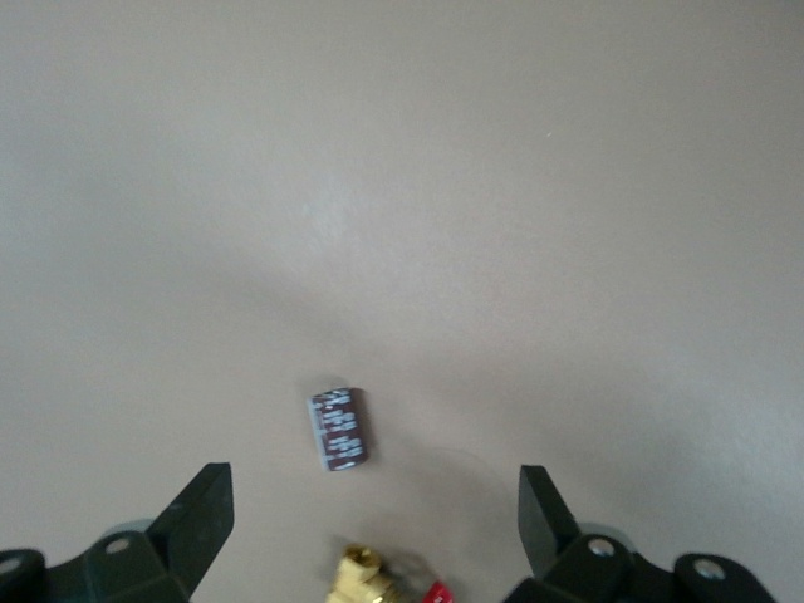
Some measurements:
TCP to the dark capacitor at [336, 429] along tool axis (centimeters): 13.1
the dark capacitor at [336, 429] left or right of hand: left
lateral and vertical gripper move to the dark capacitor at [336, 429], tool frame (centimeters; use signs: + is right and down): (-3.3, 2.4)
